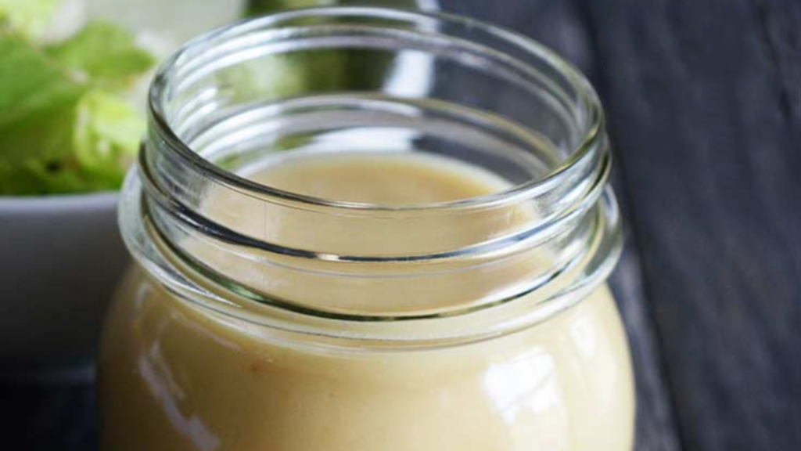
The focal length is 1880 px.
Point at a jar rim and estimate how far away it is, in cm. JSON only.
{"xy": [552, 187], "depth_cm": 28.4}
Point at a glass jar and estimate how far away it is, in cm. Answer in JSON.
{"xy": [355, 268], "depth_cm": 27.7}
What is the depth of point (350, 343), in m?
0.28
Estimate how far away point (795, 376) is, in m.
0.41
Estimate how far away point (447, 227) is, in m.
0.28
